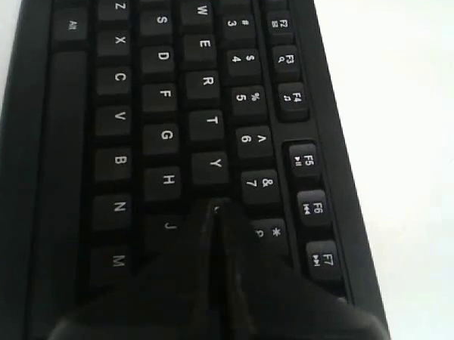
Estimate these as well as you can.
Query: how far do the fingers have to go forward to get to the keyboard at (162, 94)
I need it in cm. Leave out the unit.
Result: 5.5
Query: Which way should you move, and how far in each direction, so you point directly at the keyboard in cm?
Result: 2.2 left and 3.8 up
